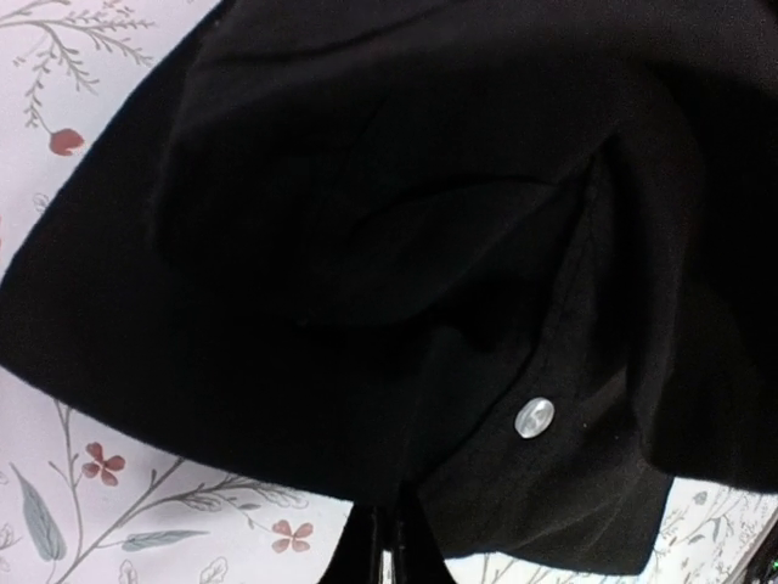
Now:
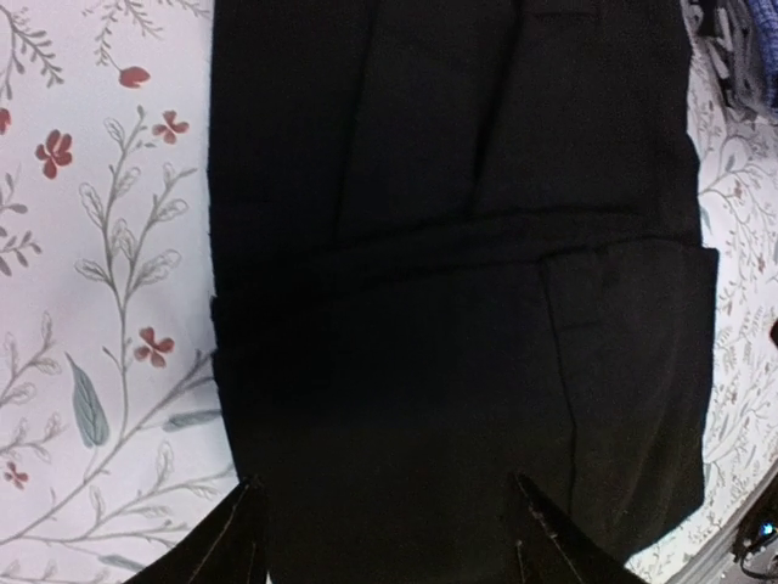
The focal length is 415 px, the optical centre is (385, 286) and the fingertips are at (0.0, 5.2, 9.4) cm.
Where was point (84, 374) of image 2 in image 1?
[33, 489]
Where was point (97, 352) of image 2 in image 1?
[43, 466]
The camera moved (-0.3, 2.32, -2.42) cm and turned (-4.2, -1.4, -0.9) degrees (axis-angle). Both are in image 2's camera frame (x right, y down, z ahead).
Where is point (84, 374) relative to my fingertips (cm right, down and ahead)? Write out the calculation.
Same point in image 1: (33, 489)
Lens distortion: too large to triangulate
Depth by eye ≈ 11.6 cm
Right of the camera ≈ -10.5 cm
Down from the camera ≈ 3.0 cm
Offset = (right, down, depth) - fingertips = (-10.5, 3.0, 11.6) - (0.0, 5.2, 9.4) = (-10.5, -2.2, 2.2) cm
Between the fingers? no
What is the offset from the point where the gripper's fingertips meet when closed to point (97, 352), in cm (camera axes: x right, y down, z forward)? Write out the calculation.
Same point in image 1: (43, 466)
Lens distortion: too large to triangulate
Depth by eye ≈ 11.8 cm
Right of the camera ≈ -9.9 cm
Down from the camera ≈ 2.3 cm
Offset = (right, down, depth) - fingertips = (-9.9, 2.3, 11.8) - (0.0, 5.2, 9.4) = (-9.9, -2.9, 2.4) cm
Between the fingers? no
